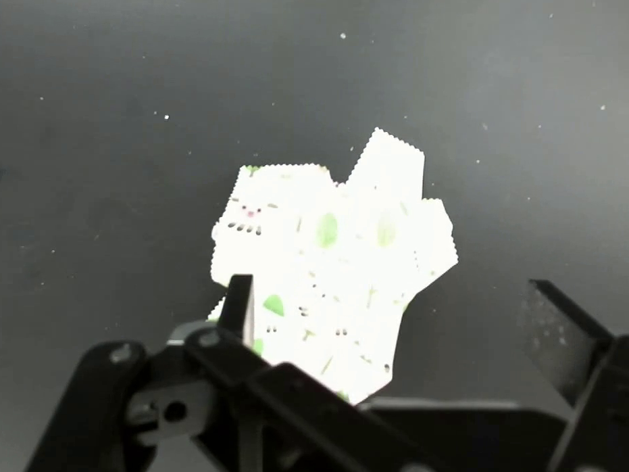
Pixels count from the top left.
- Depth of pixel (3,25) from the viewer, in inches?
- Estimated at 10.6 inches.
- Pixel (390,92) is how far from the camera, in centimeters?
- Estimated at 27.3 centimeters.
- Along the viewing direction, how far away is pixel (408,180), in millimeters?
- It's about 279 millimeters away.
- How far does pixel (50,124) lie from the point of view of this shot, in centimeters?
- About 27.9 centimeters from the camera.
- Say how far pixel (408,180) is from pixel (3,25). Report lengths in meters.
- About 0.241 meters apart.
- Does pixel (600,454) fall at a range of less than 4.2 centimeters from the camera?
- No
